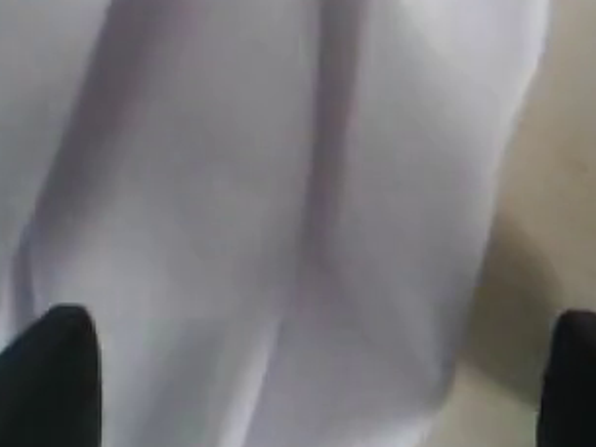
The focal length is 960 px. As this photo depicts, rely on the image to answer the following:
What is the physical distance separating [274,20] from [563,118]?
1.58 inches

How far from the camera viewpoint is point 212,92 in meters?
0.134

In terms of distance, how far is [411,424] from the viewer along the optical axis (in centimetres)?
13.6

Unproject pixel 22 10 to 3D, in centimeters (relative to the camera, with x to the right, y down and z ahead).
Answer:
(-3.9, -3.0, 13.7)

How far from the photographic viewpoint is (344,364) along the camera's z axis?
136 millimetres

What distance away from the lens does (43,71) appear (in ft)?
0.460

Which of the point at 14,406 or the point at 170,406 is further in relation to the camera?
the point at 170,406

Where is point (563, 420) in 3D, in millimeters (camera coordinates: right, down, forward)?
(30, 22, 112)

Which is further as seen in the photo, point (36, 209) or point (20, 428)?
point (36, 209)

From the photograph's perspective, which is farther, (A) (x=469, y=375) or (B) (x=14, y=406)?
(A) (x=469, y=375)

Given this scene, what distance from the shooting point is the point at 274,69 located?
0.129 metres

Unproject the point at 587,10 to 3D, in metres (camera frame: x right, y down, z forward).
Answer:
(0.034, -0.025, 0.109)

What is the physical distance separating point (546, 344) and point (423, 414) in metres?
0.020

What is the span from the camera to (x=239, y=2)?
0.129 metres

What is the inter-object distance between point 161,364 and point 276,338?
19mm

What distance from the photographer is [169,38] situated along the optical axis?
0.135 meters

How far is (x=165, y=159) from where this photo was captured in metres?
0.140

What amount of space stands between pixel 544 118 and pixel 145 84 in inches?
2.25

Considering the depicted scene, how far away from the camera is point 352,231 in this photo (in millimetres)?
129

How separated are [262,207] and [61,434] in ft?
0.139

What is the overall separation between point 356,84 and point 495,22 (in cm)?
1.9
